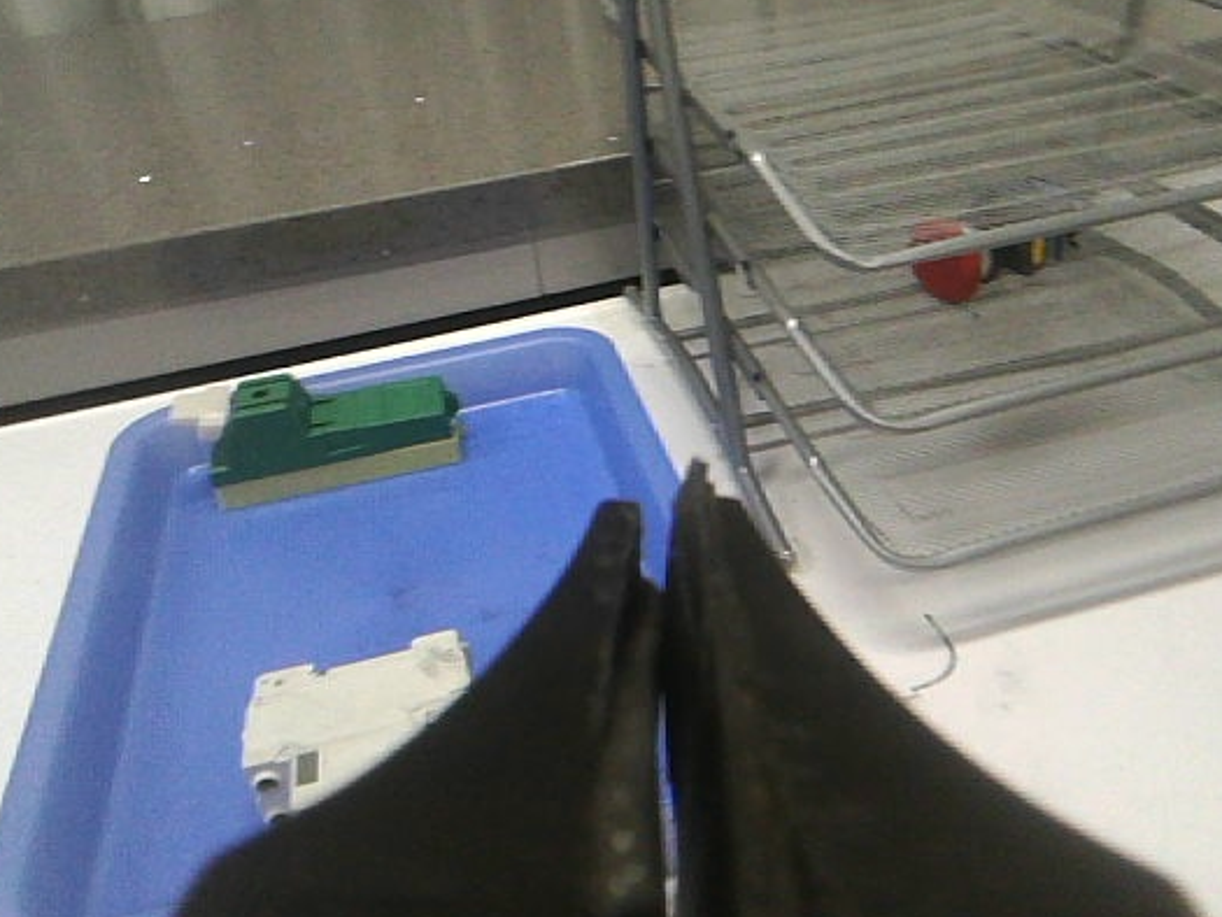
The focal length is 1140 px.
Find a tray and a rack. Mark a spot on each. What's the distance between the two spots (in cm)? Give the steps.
Tray: pixel (194, 599), depth ~ 51.0 cm
Rack: pixel (1151, 129), depth ~ 48.4 cm
Offset in the image plane ~ 46.1 cm
Depth offset = 51.0 - 48.4 = 2.6 cm
Total distance = sqrt(offset in the image plane**2 + depth offset**2) = sqrt(46.1**2 + 2.6**2) = 46.2 cm
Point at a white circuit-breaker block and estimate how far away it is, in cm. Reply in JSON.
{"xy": [317, 727], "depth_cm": 39.0}
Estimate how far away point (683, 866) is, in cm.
9.3
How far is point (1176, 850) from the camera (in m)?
0.36
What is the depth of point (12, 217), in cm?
68.9
